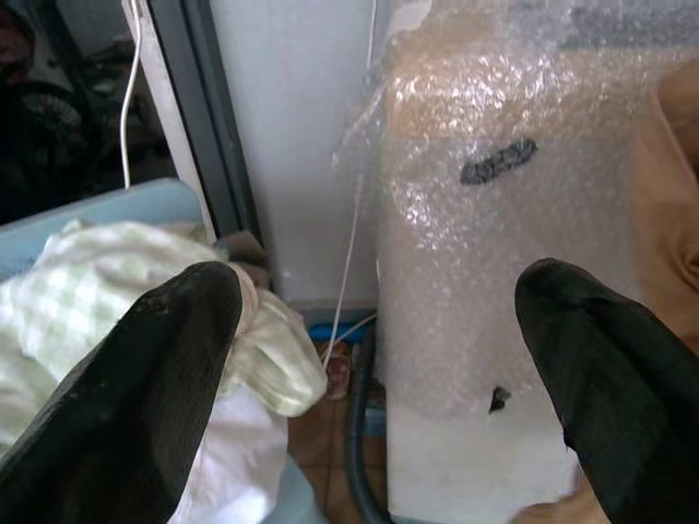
Prompt: From where this photo was taken, how far away is the green-checked cloth @ [87, 295], in centimeters? Leave out the unit.
Response: 29.2

Prompt: Need depth of the surface at [415, 59] from the camera. I need it in centimeters. Leave out the unit.
Response: 29.0

Prompt: At what distance from the camera does the surface at [573, 249] appear, in centimeters? Leave out the unit.
Response: 31.9

Prompt: Is the surface at [167, 211] in front of the surface at [568, 421], as seen from the camera? Answer yes or no.
Response: No.

